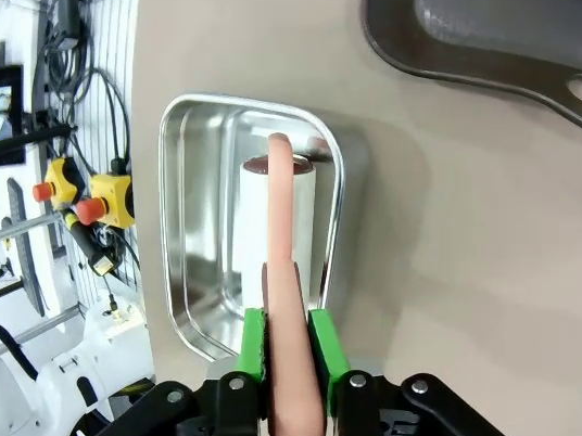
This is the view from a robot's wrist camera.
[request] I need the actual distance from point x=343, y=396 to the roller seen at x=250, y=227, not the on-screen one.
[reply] 0.134 m.
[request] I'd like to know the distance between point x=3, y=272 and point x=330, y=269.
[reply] 1.503 m.
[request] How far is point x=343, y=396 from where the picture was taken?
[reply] 0.096 m.
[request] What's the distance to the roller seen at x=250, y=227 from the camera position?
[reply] 0.218 m.
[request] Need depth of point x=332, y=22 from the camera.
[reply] 0.210 m.
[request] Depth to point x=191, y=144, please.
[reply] 0.251 m.
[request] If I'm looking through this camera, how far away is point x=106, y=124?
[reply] 0.616 m.
